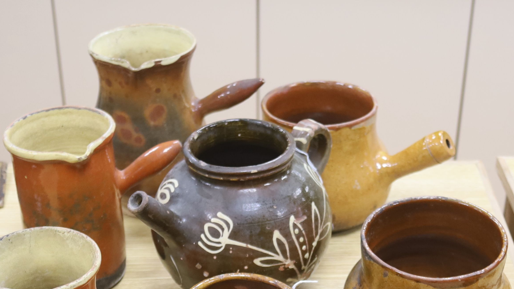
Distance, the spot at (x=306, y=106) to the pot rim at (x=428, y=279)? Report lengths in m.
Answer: 0.430 m
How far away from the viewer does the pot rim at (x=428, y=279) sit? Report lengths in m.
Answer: 1.010 m
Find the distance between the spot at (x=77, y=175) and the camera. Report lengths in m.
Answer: 1.125 m
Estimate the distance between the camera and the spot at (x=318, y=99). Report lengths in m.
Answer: 1.368 m
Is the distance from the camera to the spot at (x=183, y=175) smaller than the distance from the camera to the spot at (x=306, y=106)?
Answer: yes
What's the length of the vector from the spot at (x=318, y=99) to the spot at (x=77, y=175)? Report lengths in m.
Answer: 0.373 m
